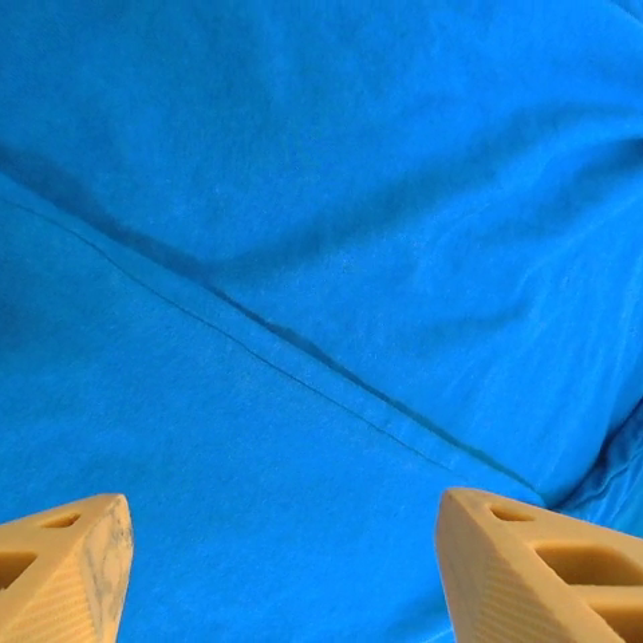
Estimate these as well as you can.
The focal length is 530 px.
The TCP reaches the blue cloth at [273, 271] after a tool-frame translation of 0 centimetres left, 2 centimetres up and 8 centimetres forward.
